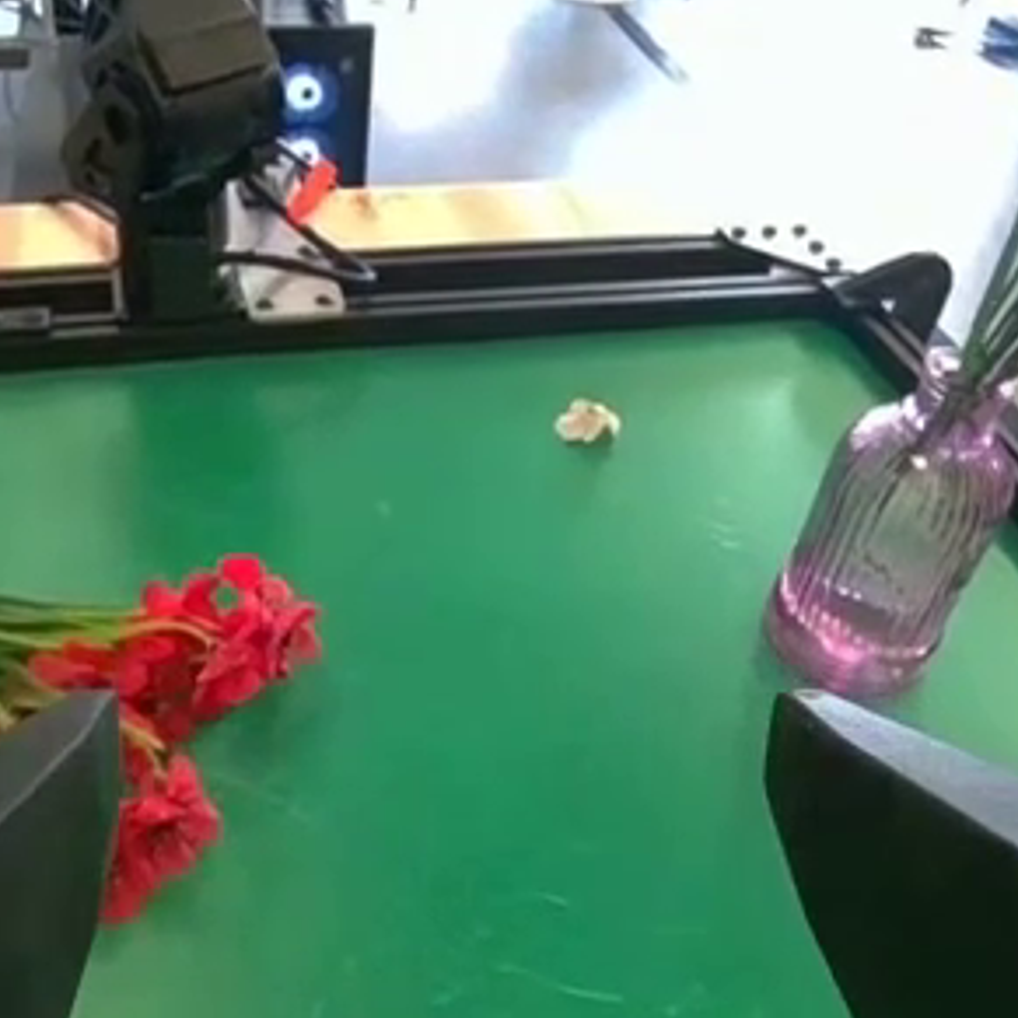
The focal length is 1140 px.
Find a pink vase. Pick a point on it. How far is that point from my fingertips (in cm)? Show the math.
Where the fingertips would meet: pixel (476, 751), depth ~ 10.9 cm
Pink vase: pixel (918, 481), depth ~ 38.4 cm
Forward = object depth - fingertip depth = 38.4 - 10.9 = 27.5 cm
Right of the fingertips ~ 17.7 cm
Down from the fingertips ~ -4.4 cm
Straight-line distance = sqrt(forward**2 + right**2 + down**2) = sqrt(27.5**2 + 17.7**2 + (-4.4)**2) = 33.0 cm
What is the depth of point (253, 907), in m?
0.360
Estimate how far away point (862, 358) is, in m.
0.615
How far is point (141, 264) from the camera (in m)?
0.559
